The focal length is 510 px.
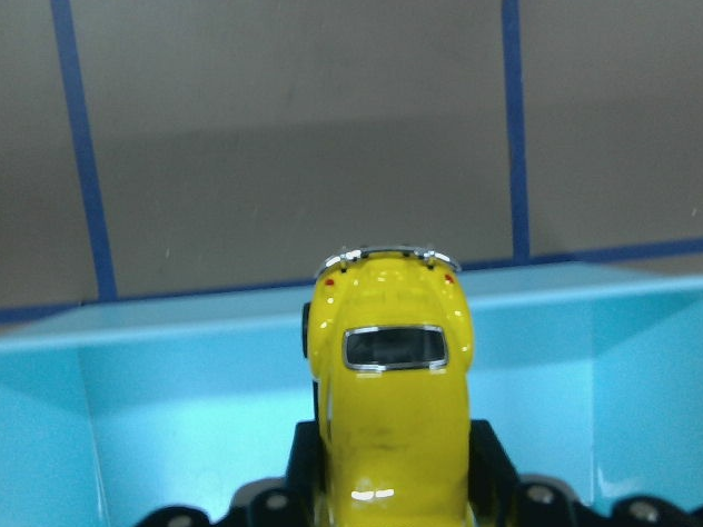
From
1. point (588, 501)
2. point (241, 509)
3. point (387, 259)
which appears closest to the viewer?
point (241, 509)

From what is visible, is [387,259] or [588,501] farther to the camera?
[588,501]

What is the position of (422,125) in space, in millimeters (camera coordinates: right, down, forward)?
(40, -78, 288)

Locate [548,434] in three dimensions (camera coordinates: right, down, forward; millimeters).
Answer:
(121, 105, 315)

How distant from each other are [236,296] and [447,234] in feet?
0.408

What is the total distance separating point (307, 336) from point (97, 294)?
0.192m

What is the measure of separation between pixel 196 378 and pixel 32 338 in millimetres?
116

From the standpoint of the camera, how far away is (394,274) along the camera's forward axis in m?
0.148

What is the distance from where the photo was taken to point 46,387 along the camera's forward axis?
0.272 meters

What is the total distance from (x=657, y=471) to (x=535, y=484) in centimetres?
20.3

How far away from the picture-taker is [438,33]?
11.07 inches

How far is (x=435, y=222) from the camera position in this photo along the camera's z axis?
0.297 m

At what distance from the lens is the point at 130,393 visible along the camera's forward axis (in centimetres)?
30.4

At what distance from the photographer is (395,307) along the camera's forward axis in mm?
138

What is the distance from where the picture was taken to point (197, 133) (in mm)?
285

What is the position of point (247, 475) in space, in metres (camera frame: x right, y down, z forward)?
(-0.063, 0.129, 0.314)

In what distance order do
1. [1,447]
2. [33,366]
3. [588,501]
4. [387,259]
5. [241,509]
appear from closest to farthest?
1. [241,509]
2. [387,259]
3. [1,447]
4. [33,366]
5. [588,501]

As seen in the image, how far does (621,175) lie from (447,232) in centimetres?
10.6

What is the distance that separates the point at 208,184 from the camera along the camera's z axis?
0.289 m

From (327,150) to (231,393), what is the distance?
15.2cm

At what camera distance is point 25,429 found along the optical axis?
0.254m

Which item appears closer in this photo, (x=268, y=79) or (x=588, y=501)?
(x=268, y=79)
